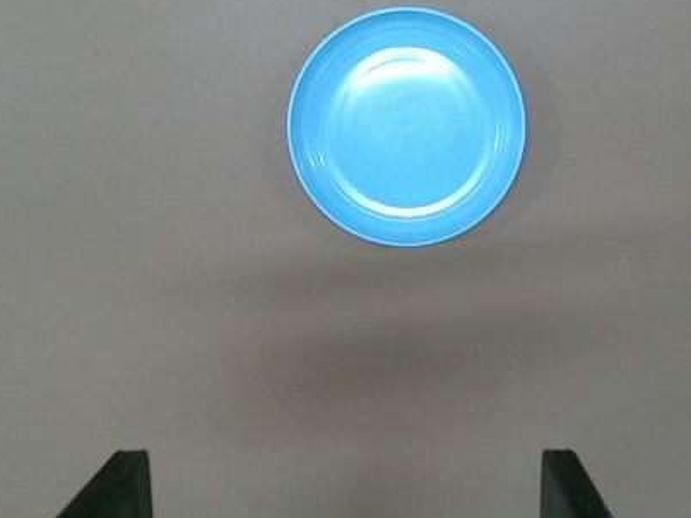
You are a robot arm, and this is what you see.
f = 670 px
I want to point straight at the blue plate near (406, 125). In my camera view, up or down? Up, as the camera sees it.
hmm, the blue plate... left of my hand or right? Easy: right.
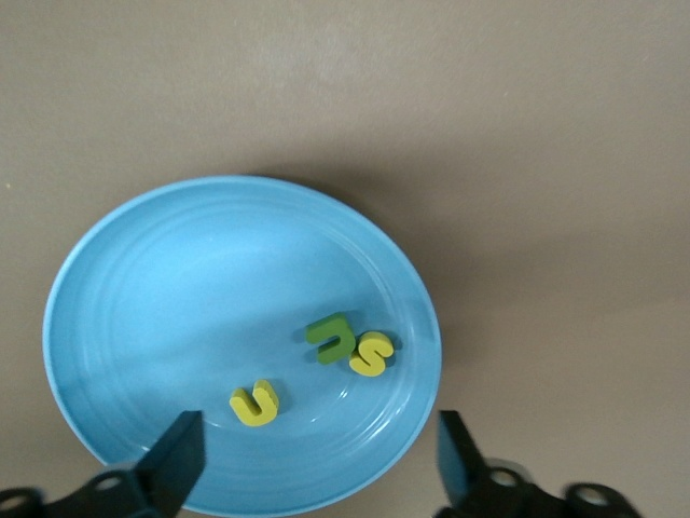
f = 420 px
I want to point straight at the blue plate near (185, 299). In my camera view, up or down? Up, as the camera sees it.
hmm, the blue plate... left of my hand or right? Easy: left.
